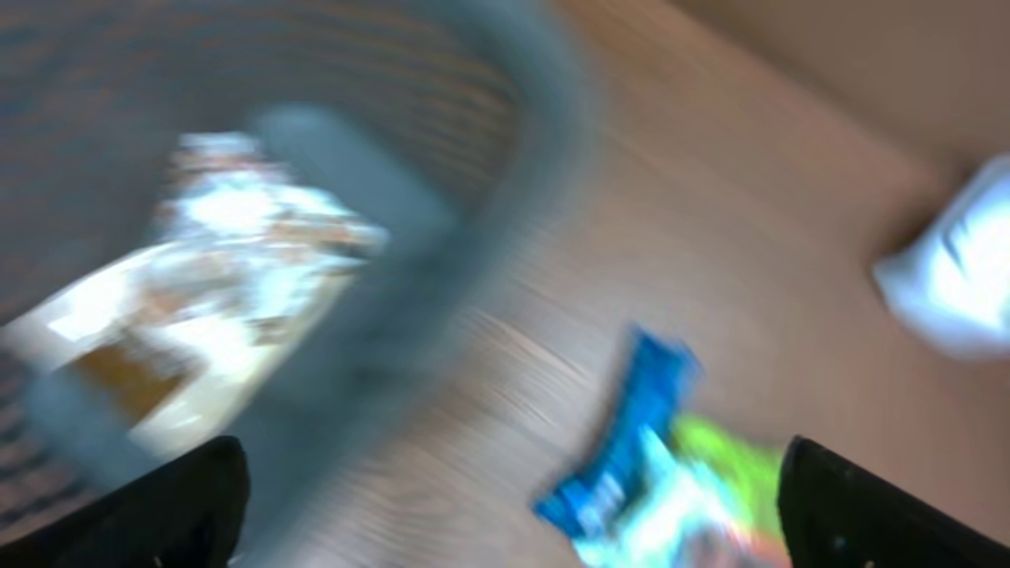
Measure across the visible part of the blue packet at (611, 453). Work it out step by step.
True size ≈ 19.4 cm
Edges: (565, 533), (676, 344)
Size in the image = √((676 - 565)² + (533 - 344)²) = 219 px
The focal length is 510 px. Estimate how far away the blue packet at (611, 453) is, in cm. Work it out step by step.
Depth = focal length × true size / size in the image = 510 × 19.4 / 219 = 45.2 cm
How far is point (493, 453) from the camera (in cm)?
45.3
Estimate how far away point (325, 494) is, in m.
0.442
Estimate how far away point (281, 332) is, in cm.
44.6
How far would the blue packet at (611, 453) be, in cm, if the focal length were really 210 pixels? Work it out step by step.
Depth = focal length × true size / size in the image = 210 × 19.4 / 219 = 18.6 cm
